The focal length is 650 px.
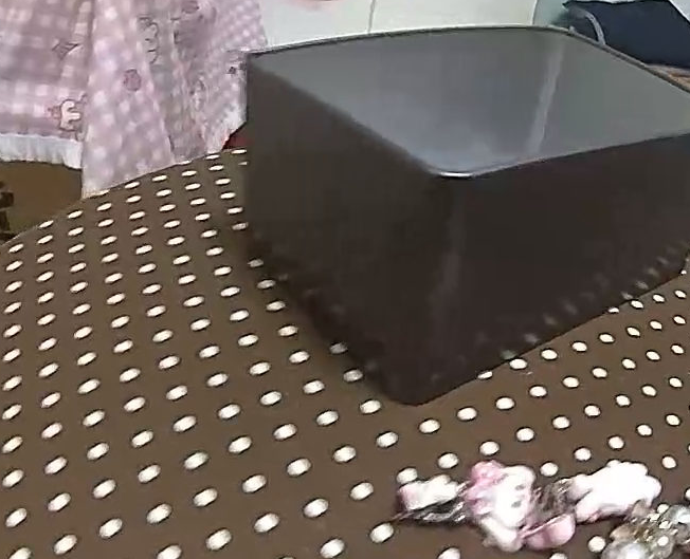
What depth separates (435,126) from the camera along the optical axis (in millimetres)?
150

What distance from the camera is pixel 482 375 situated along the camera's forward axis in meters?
0.181

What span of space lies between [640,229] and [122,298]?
0.534 feet

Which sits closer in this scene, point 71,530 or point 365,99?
point 71,530

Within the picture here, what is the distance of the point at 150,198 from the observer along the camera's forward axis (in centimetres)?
25.1

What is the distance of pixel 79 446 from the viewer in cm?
15.5

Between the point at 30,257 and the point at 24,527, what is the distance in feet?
0.380

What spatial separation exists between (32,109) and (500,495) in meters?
0.646

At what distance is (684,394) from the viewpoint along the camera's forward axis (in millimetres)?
180

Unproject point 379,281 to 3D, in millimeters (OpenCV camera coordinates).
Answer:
(8, 0, 159)

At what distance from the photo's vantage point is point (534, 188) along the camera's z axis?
14.5 centimetres

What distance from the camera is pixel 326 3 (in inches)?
54.87

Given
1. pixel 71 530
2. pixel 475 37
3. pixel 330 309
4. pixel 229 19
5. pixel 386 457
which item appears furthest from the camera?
pixel 229 19

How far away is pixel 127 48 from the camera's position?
617mm

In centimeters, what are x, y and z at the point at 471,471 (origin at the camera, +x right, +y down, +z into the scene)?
(3.1, 4.7, 15.3)

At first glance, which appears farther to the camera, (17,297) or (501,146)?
(17,297)

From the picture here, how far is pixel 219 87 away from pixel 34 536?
1.049m

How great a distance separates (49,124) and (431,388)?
60.7cm

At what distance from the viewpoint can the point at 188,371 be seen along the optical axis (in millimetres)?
177

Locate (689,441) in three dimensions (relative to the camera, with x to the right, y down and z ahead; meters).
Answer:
(0.099, 0.043, 0.166)

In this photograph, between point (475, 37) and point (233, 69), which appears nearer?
point (475, 37)

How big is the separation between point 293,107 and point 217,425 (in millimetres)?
84

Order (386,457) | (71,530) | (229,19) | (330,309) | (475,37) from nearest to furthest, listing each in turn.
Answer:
(71,530)
(386,457)
(330,309)
(475,37)
(229,19)
